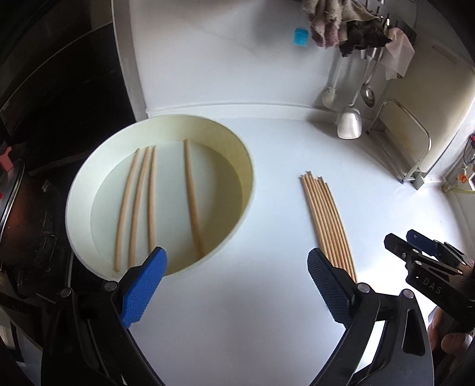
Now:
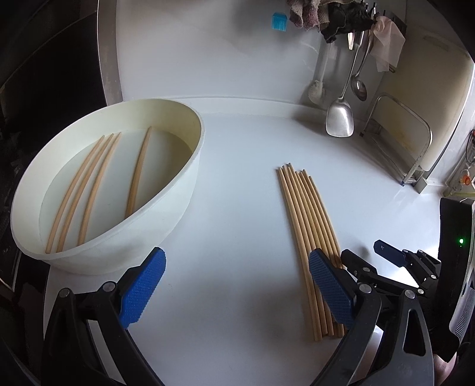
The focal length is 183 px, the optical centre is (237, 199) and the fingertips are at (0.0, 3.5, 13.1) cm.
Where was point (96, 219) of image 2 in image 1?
[162, 234]
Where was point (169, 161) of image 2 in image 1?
[215, 176]
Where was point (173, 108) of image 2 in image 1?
[207, 125]
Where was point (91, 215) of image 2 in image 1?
[155, 230]
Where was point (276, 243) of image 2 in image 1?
[301, 248]
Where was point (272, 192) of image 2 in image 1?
[298, 200]
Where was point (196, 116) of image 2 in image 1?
[234, 135]
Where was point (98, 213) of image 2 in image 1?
[163, 228]
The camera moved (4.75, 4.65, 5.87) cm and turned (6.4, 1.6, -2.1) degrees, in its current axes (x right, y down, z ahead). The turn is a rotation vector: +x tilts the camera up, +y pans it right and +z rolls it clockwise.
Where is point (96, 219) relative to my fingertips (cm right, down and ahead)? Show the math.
Same point in image 1: (162, 234)
Lens distortion: too large to triangulate
Depth by eye ≈ 15.7 cm
Right of the camera ≈ -15.7 cm
Down from the camera ≈ 2.2 cm
Offset = (right, down, depth) − fingertips = (-15.7, 2.2, 15.7) − (0.0, 3.5, 13.1) = (-15.7, -1.3, 2.6) cm
Between the fingers? no
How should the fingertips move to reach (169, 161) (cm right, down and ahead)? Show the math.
Same point in image 1: (215, 176)
Lens distortion: too large to triangulate
Depth by eye ≈ 22.8 cm
Right of the camera ≈ -9.1 cm
Down from the camera ≈ -5.0 cm
Offset = (right, down, depth) − fingertips = (-9.1, -5.0, 22.8) − (0.0, 3.5, 13.1) = (-9.1, -8.5, 9.7) cm
Between the fingers? no
